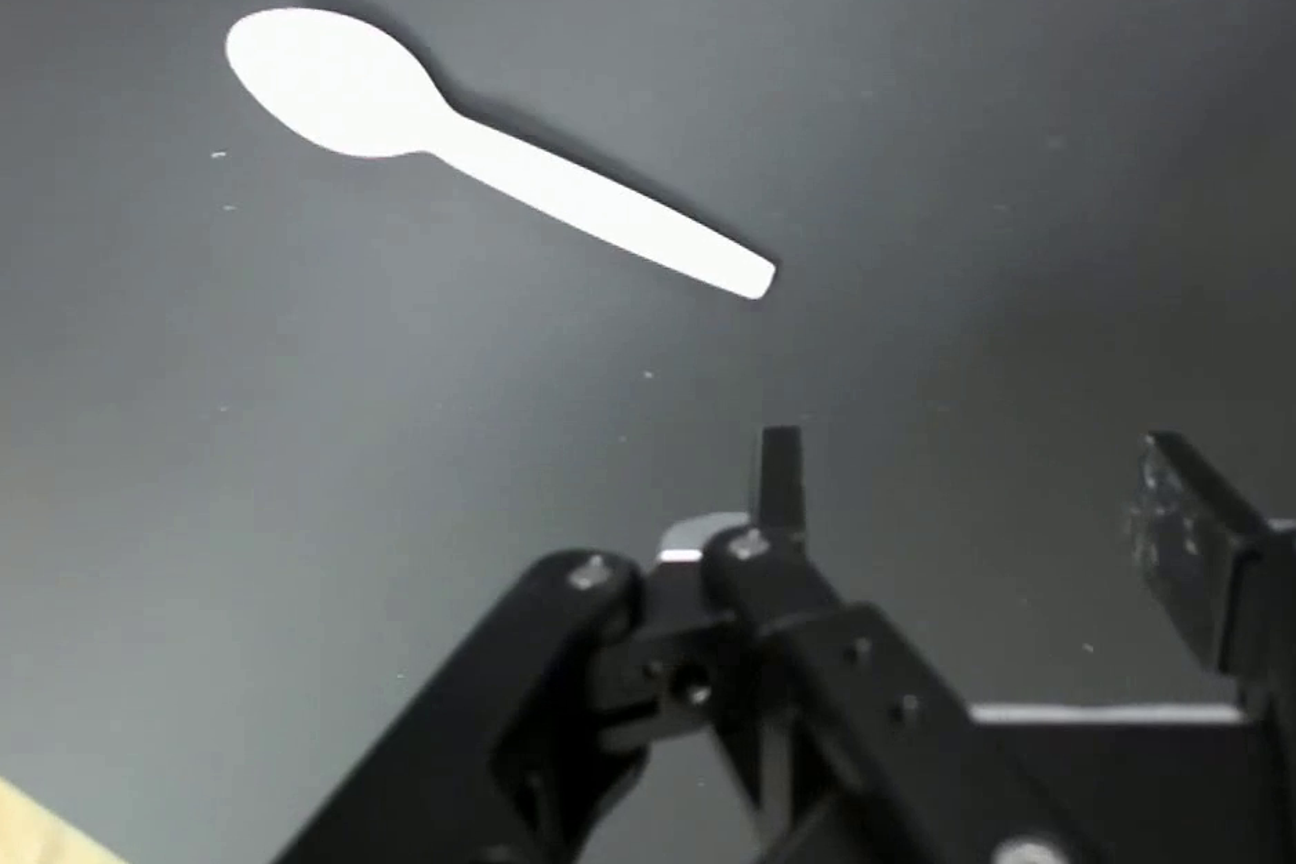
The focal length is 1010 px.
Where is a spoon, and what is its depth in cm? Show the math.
Position in the image: (333, 75)
Edges: (231, 28), (763, 294)
Apparent size = √((763 - 231)² + (294 - 28)²) = 595 px
Real size ≈ 15.5 cm
Depth = focal length × real size / apparent size = 1010 × 15.5 / 595 = 26.3 cm
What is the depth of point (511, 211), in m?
0.270
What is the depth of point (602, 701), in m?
0.112
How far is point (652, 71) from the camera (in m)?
0.244
